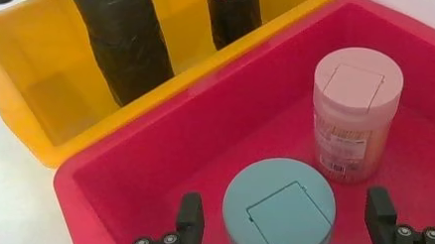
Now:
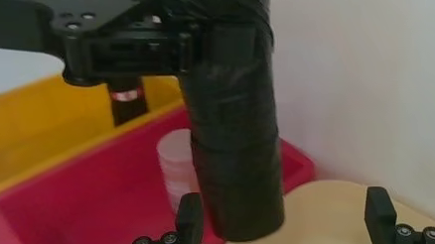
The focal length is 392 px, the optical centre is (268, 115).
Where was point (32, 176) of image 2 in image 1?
[119, 127]
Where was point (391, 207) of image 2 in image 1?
on the gripper
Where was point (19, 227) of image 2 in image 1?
[109, 203]
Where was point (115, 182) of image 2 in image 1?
[233, 126]
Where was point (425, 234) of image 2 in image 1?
on the gripper
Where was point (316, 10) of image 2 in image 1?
out of view
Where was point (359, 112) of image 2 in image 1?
out of view
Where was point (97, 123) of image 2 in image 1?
[185, 32]
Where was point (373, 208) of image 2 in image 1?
on the gripper
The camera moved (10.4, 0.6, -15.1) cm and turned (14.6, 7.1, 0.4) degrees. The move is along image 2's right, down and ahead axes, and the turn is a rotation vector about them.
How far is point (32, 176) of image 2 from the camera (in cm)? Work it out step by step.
Match in image 1: (119, 127)
Lens distortion: small
Without the rotation = (119, 127) rotated by (-14.6, -7.1, -0.4) degrees = (52, 235)
Disparity in y = 235 - 176 = 59 px
Pixels from centre = 235 - 115 = 120 px
Depth = (focal length * move down - pixels from centre * move ahead) / disparity = (392 * 0.6 - 120 * (-15.1)) / 59 = (235.2 - (-1812)) / 59 = 2047.2 / 59 = 34.7 cm
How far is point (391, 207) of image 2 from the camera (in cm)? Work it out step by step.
Match in image 1: it moves with the camera, so can't triangulate
Depth by eye: about 16.3 cm
